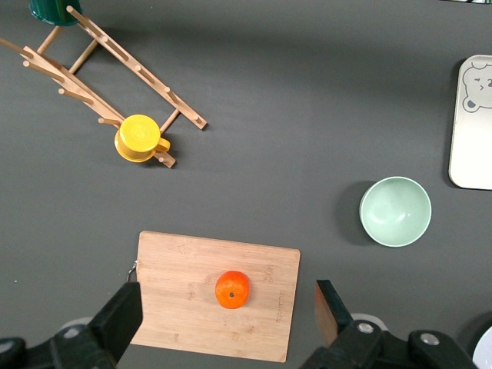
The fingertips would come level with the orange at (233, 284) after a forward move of 386 mm.
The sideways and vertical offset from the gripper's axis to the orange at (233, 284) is 19 mm to the left and 154 mm down.
